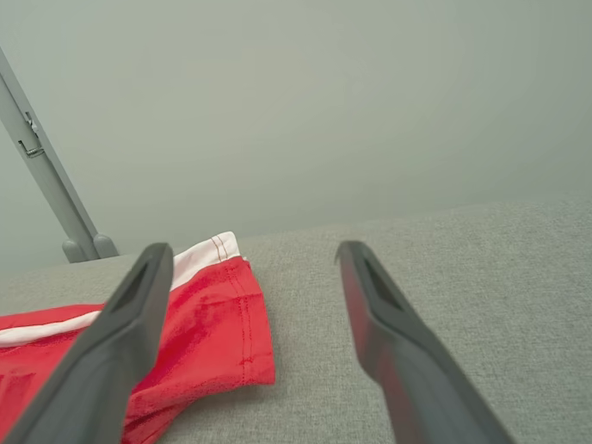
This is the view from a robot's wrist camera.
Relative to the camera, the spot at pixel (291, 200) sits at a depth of 67.2 cm.
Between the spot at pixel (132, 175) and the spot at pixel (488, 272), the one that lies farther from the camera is the spot at pixel (132, 175).
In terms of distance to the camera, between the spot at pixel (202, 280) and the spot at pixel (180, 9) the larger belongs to the spot at pixel (180, 9).
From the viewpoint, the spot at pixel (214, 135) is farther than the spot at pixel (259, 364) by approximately 40.1 cm.
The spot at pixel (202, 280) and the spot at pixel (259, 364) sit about 9.6 cm from each other.
